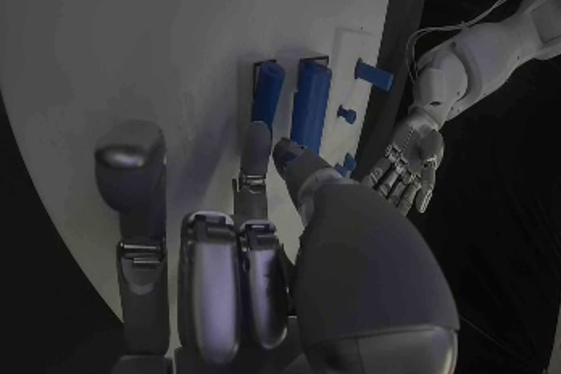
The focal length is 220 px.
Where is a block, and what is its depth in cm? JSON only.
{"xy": [311, 99], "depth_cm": 14.5}
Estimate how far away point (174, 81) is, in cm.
9.4
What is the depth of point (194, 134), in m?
0.12
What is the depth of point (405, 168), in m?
0.34
